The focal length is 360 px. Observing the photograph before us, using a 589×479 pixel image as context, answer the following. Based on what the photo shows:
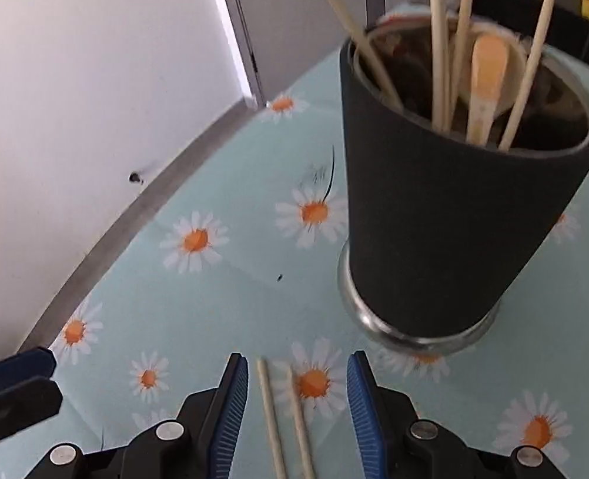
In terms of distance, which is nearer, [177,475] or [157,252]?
[177,475]

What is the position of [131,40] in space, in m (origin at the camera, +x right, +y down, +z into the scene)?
(-0.615, -0.780, 1.135)

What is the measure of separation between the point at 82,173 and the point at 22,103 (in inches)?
15.91

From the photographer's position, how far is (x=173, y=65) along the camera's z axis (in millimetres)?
1358

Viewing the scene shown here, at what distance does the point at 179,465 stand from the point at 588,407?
25.5 centimetres

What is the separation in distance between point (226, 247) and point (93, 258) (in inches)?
54.93

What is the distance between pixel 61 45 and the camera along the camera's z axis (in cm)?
91.7

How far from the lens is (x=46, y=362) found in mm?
146

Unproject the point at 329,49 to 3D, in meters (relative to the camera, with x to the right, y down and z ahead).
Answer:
(0.138, -0.763, 1.302)

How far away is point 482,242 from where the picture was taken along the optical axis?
0.119 m

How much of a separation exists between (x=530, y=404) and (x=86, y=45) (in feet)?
4.769

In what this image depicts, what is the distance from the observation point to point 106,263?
138.3 cm

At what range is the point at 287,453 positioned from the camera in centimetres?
18.9

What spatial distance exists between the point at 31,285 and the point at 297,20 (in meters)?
1.514

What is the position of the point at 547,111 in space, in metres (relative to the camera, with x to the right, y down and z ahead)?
(0.112, -0.061, 0.125)

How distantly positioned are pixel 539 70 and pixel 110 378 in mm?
325

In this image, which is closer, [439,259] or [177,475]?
[177,475]

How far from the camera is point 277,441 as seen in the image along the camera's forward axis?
0.632 ft

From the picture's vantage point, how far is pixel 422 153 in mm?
101

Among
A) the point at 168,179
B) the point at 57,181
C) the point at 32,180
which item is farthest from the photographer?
the point at 168,179

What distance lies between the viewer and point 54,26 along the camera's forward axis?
2.812ft

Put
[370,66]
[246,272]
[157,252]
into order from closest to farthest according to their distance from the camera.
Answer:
[370,66] < [246,272] < [157,252]

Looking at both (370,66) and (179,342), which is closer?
(370,66)
